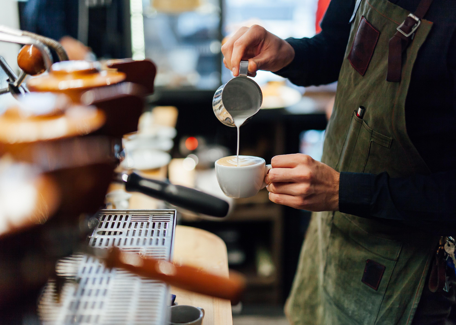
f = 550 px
(1) Pick the farther one: the wooden machine handle at 178,275 or the metal drip tray grate at 113,285. Tell me briefly.
Solution: the metal drip tray grate
(2) Which one is deeper in the image, the portafilter handle at 176,194 or the surface at 35,177? Tell me briefly.
Solution: That would be the portafilter handle at 176,194.
(3) Which is further into the scene, the stainless steel milk pitcher or the surface at 75,160? Tell me briefly.
Solution: The stainless steel milk pitcher, it's more distant.
(4) Find the depth of the surface at 403,197. Tell me briefly.
Solution: I'd estimate 80.2 centimetres.
(5) Find the distance between the surface at 395,64 and the camera. Tell me briefly.
Solution: That's 82.2 centimetres.
